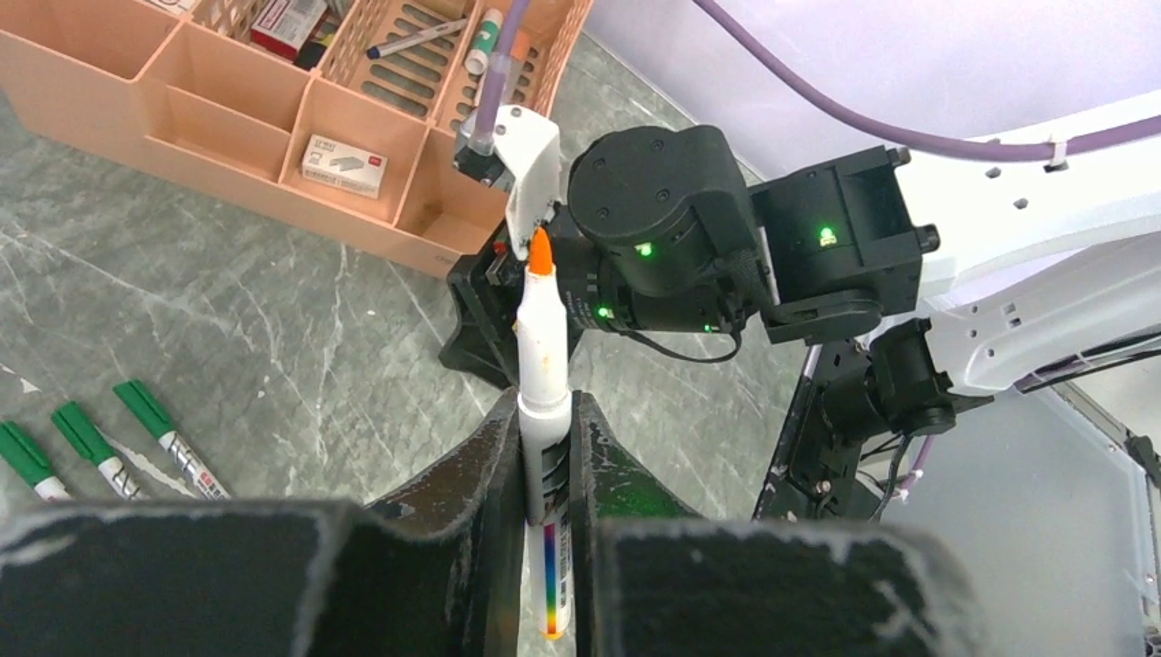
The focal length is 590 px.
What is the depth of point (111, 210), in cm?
38.9
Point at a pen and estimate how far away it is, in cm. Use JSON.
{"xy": [41, 485], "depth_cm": 31.1}
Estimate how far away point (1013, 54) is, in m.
0.56
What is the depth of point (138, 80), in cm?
34.1
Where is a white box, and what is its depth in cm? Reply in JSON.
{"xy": [340, 164], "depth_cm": 42.5}
